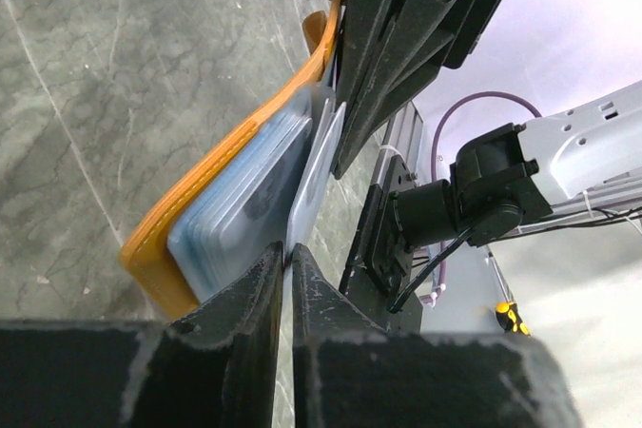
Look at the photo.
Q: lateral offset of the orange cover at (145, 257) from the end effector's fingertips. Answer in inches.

Should be 1.5 inches left.

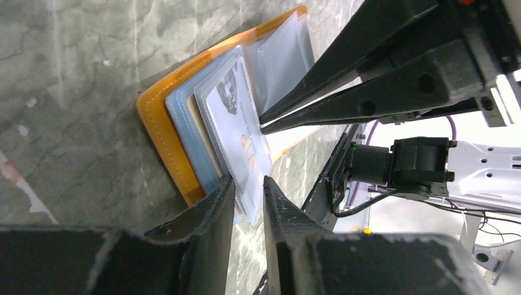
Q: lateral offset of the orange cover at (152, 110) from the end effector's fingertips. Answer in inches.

Should be 1.6 inches left.

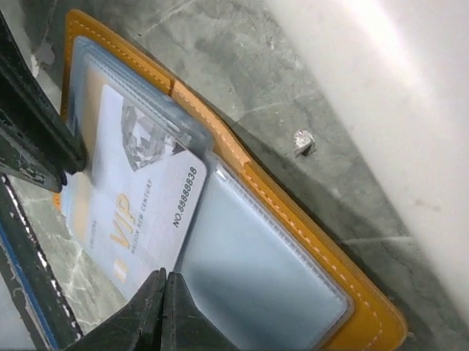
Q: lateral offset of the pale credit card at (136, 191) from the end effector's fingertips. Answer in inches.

Should be 0.4 inches left.

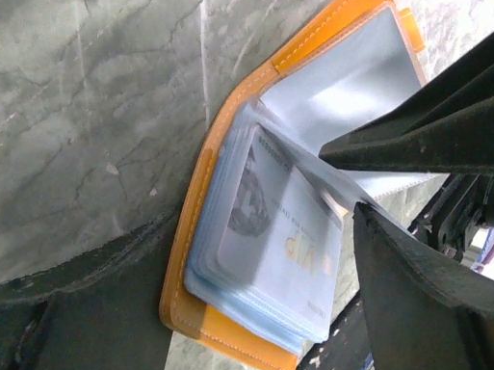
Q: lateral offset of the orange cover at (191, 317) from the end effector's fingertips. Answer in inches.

Should be 0.9 inches left.

